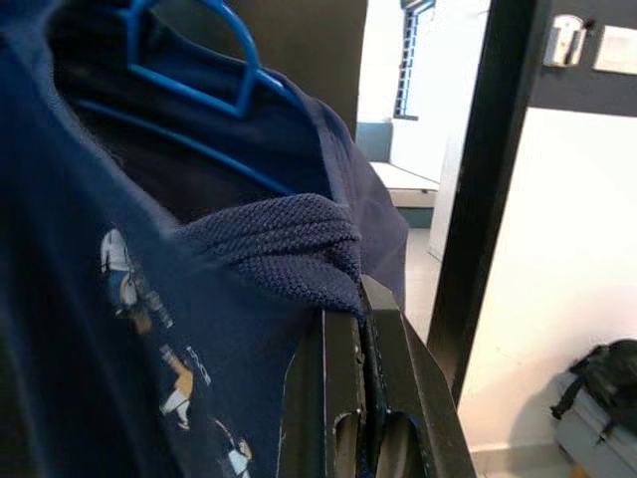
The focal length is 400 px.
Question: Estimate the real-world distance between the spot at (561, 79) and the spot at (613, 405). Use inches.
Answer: 27.7 in.

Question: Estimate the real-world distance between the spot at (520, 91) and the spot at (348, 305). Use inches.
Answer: 34.9 in.

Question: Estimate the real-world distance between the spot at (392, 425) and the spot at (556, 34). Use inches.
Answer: 37.1 in.

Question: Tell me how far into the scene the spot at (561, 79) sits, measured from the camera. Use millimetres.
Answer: 818 mm.

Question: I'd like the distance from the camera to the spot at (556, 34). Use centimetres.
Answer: 78.2 cm.

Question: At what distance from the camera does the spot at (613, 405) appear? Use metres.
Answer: 0.873 m.

